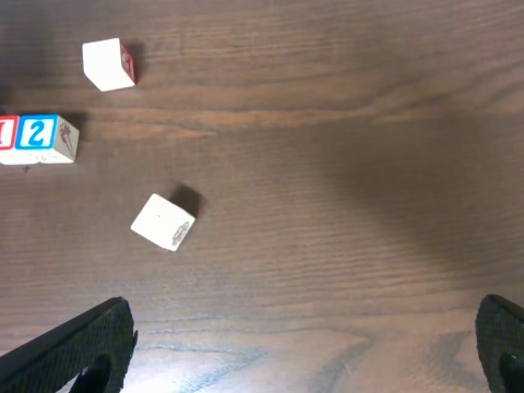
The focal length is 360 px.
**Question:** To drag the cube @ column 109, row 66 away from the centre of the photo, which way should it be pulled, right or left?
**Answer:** Left

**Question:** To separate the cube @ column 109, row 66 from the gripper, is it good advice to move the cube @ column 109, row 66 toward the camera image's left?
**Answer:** Yes

